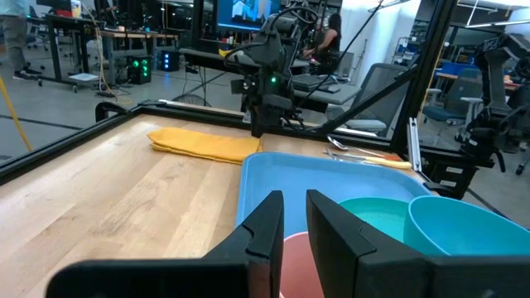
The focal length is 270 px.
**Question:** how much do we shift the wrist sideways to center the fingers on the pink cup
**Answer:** 0.012 m right.

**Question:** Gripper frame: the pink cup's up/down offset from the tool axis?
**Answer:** 0.080 m down.

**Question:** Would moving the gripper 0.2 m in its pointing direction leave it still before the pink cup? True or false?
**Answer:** False.

